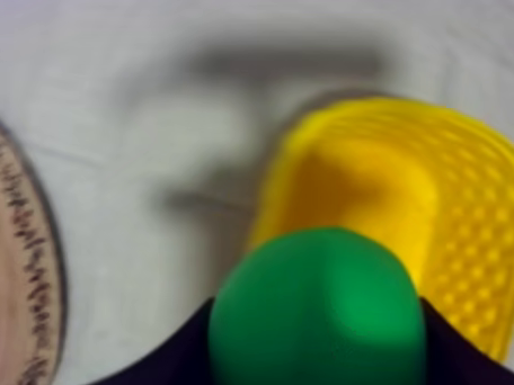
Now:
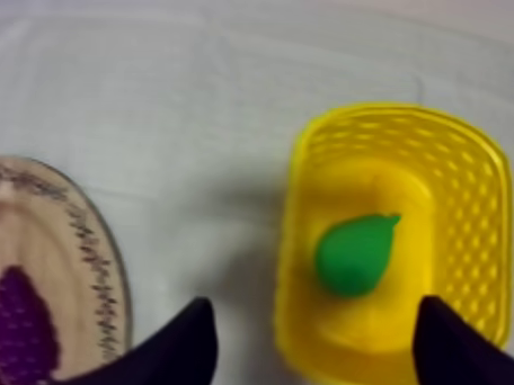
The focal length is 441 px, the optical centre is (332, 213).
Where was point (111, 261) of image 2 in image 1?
[46, 239]
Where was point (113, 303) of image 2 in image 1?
[46, 288]
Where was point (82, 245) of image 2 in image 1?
[15, 216]
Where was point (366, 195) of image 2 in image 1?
[360, 186]
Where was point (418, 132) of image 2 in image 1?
[442, 134]
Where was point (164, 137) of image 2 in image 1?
[119, 86]
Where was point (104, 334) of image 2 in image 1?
[37, 321]
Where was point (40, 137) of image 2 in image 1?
out of view
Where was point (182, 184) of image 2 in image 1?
[136, 148]
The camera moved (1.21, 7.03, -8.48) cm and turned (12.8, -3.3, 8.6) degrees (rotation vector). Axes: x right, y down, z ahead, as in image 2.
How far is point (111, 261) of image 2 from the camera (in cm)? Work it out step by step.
Match in image 1: (46, 239)
Lens distortion: too large to triangulate
Estimated depth ≈ 36.8 cm
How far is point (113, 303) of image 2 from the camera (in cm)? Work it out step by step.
Match in image 1: (46, 288)
Lens distortion: too large to triangulate
Estimated depth ≈ 36.3 cm
